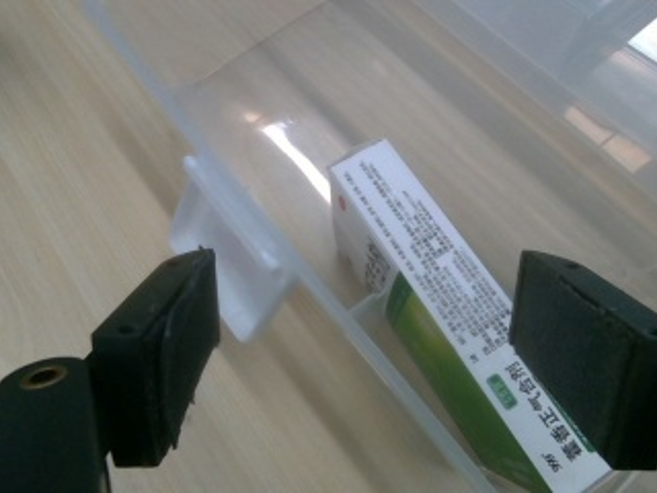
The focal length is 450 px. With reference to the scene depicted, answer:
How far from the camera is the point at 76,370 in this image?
0.064 meters

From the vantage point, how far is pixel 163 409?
0.230ft

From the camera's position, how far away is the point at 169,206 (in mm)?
281

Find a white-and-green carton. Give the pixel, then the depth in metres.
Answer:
[444,329], 0.152 metres

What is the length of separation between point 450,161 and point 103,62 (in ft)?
0.855

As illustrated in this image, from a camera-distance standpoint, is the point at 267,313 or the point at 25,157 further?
the point at 25,157

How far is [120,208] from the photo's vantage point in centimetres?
28.3

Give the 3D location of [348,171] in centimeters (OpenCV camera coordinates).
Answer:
(0.8, -2.9, 17.4)

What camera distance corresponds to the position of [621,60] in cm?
30.0

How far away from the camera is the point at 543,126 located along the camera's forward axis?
286 millimetres

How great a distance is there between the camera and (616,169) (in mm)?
273

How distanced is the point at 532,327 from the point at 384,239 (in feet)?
0.249

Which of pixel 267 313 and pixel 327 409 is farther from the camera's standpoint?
pixel 327 409

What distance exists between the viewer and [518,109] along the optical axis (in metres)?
0.291

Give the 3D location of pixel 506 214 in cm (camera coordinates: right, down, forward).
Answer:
(10.6, -1.9, 26.6)

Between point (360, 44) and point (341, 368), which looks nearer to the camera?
point (341, 368)

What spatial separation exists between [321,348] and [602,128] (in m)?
0.224

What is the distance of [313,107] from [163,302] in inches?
9.76
